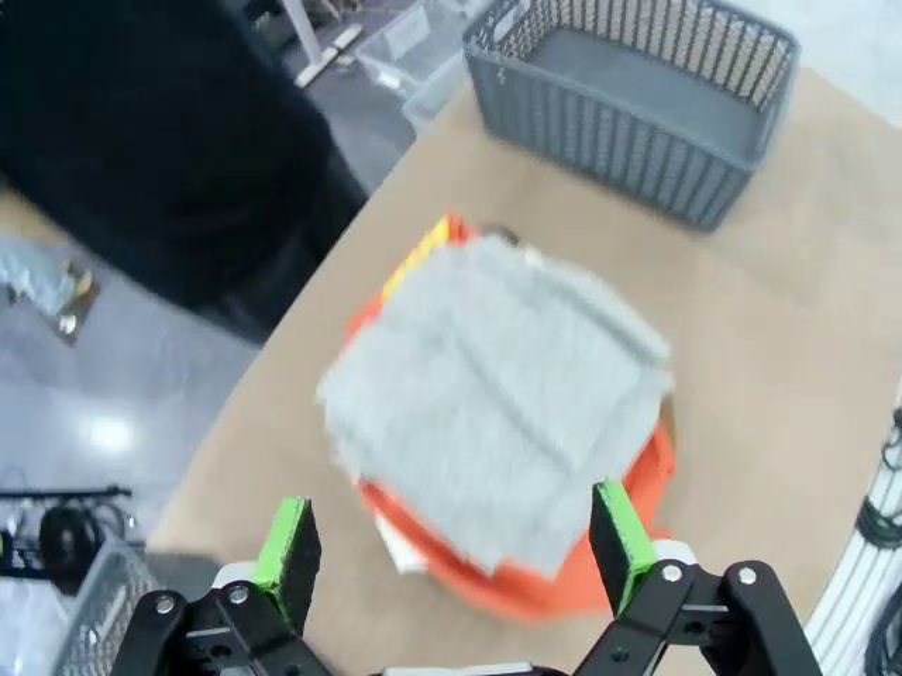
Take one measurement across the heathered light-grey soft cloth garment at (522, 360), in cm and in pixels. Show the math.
True size ~ 17.1 cm
Opposite edges: (413, 510), (587, 272)
Size in the image = sqrt((587 - 413)**2 + (510 - 272)**2) = 295 px
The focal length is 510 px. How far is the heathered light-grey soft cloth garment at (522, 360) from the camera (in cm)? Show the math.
Depth = focal length * true size / size in the image = 510 * 17.1 / 295 = 29.6 cm
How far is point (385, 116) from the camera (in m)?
1.682
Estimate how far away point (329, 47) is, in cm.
184.4
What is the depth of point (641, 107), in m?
0.508
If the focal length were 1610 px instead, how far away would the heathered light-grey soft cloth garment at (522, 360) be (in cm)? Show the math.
Depth = focal length * true size / size in the image = 1610 * 17.1 / 295 = 93.3 cm
